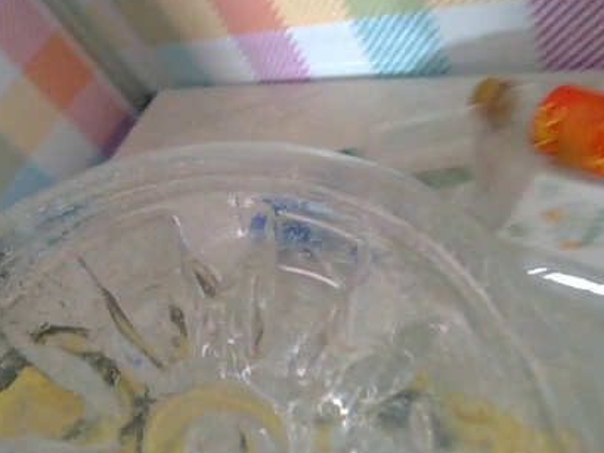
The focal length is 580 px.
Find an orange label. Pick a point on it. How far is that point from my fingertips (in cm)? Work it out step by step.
Where the fingertips would meet: at (229, 424), depth ≈ 9.3 cm
Orange label: at (587, 129), depth ≈ 41.4 cm
Ahead = object depth − fingertip depth = 41.4 − 9.3 = 32.1 cm
Right of the fingertips ≈ 26.2 cm
Down from the fingertips ≈ -9.0 cm
Distance = √(ahead² + right² + down²) = √(32.1² + 26.2² + (-9.0)²) = 42.4 cm
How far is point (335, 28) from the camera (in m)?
0.64
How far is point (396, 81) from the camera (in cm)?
63.6
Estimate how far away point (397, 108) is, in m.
0.61
